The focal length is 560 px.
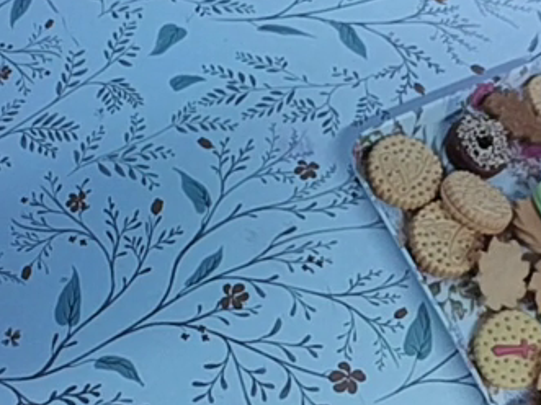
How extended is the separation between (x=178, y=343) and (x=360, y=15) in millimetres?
267

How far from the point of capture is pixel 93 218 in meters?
0.31

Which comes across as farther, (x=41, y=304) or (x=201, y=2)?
(x=201, y=2)

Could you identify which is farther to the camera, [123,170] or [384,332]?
[123,170]

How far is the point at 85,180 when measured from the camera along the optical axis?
0.32m

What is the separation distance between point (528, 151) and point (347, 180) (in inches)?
5.41

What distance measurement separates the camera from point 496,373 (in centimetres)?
28.8

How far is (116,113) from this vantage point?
33.8 centimetres

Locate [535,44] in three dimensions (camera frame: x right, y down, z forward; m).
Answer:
(0.218, -0.127, 0.410)

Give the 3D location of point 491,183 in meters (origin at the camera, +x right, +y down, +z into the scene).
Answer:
(0.144, -0.011, 0.345)

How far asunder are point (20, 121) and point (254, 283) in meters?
0.18

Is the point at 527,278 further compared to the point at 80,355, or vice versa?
the point at 527,278

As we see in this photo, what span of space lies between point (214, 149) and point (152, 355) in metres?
0.13

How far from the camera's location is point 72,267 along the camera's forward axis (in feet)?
0.97

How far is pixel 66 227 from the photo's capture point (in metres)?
0.30

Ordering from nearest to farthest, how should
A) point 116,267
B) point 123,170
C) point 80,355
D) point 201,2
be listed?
1. point 80,355
2. point 116,267
3. point 123,170
4. point 201,2

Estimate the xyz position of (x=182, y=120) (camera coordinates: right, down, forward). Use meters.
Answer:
(-0.055, -0.051, 0.342)

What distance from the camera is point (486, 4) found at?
1.381 ft

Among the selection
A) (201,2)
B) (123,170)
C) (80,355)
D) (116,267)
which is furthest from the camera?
(201,2)

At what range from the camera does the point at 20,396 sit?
0.867 feet

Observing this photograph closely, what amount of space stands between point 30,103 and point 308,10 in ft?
0.68

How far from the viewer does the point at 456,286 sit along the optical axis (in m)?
0.31

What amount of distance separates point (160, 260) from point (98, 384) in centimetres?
7.7
